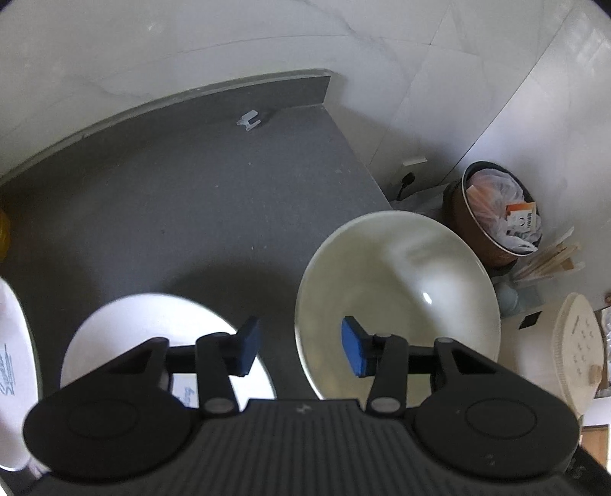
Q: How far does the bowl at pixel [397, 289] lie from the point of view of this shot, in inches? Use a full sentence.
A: The bowl at pixel [397, 289] is at a depth of 8.3 inches.
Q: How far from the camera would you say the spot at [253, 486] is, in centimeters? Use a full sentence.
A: The z-distance from the camera to the spot at [253, 486] is 3.6 centimeters.
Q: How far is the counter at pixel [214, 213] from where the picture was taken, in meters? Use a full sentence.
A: From where the picture was taken, the counter at pixel [214, 213] is about 0.246 meters away.
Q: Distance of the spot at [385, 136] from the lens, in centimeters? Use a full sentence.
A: Seen from the camera, the spot at [385, 136] lies at a depth of 47.8 centimeters.
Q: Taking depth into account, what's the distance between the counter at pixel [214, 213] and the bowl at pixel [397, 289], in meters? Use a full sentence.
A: The distance of the counter at pixel [214, 213] from the bowl at pixel [397, 289] is about 0.170 meters.
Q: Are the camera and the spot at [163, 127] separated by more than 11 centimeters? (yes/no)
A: Yes.
